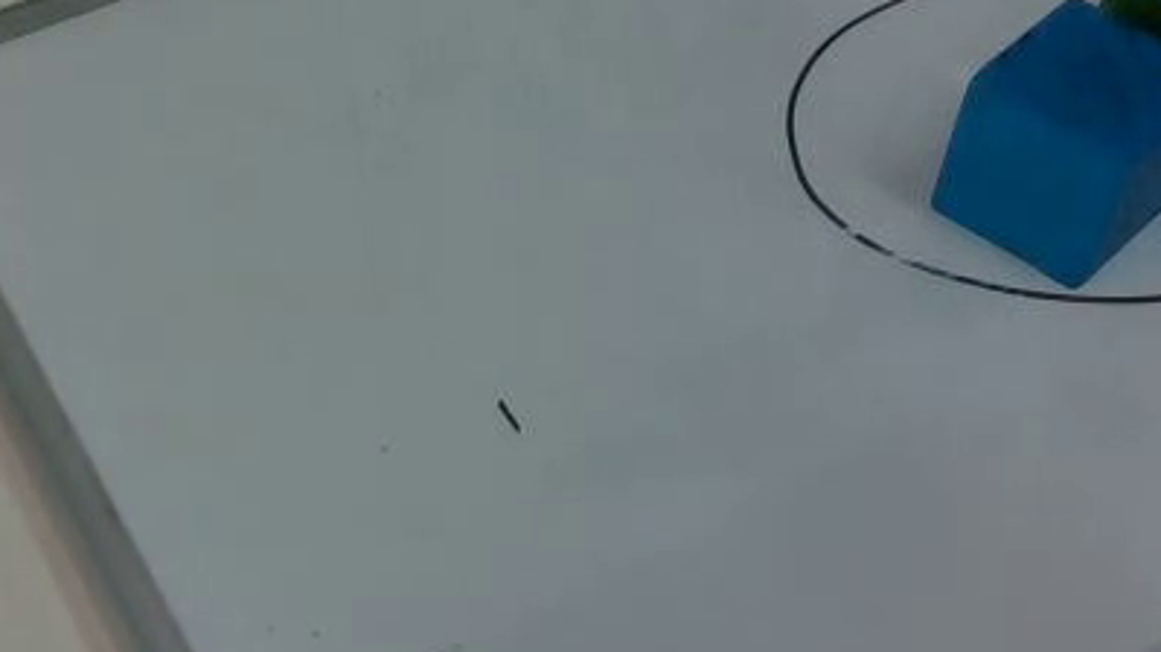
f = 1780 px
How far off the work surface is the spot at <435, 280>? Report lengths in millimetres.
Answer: Its height is 0 mm.
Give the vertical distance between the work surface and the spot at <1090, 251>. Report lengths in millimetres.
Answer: It's 16 mm up.
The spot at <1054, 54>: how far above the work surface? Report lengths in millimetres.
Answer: Its height is 55 mm.
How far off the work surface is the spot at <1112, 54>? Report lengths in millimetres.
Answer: It's 55 mm up.
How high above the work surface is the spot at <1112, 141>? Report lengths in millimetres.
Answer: It's 52 mm up.
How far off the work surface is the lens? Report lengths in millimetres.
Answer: It's 380 mm up.
